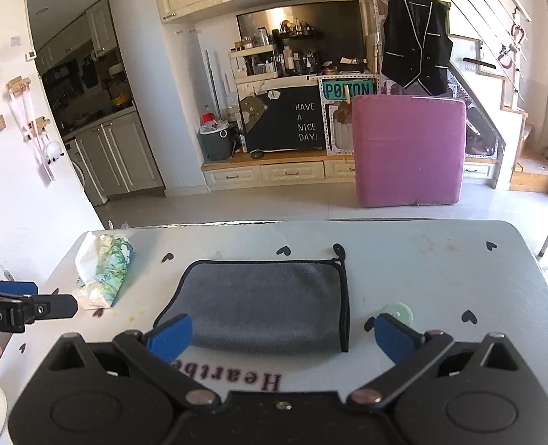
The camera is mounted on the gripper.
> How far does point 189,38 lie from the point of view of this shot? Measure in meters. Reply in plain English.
About 1.91 m.
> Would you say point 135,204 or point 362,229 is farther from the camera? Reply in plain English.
Point 135,204 is farther.
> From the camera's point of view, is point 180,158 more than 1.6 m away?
Yes
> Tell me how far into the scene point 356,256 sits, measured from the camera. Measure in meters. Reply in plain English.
Close to 0.49 m.
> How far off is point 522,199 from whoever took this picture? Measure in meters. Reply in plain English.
It's about 1.64 m away.
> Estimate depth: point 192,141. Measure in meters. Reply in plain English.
About 2.15 m.
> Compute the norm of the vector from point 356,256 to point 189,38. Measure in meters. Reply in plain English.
I'd say 2.31 m.
